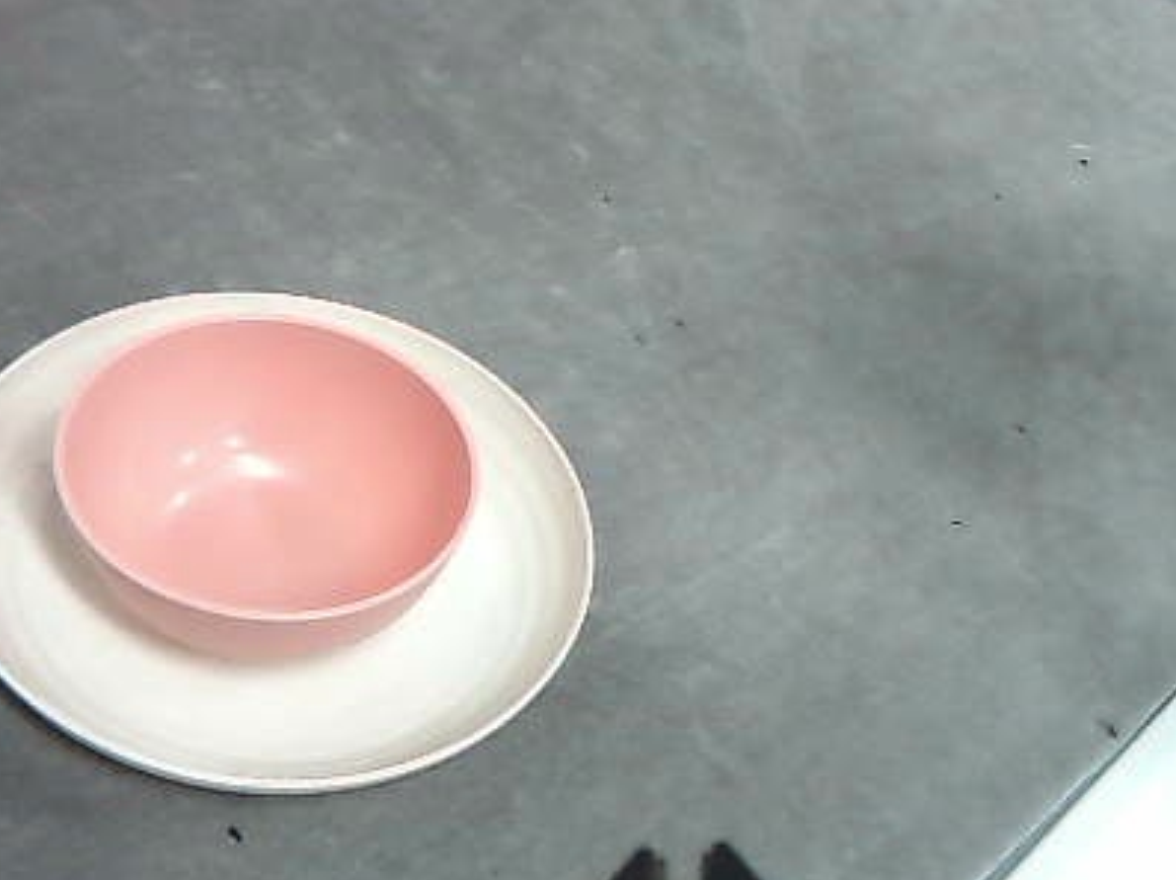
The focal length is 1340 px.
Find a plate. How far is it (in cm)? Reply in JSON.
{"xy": [371, 712], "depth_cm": 42.3}
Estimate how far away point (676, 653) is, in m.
0.479
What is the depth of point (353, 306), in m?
0.522
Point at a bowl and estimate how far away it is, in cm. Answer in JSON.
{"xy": [265, 475], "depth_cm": 46.9}
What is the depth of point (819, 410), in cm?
58.5
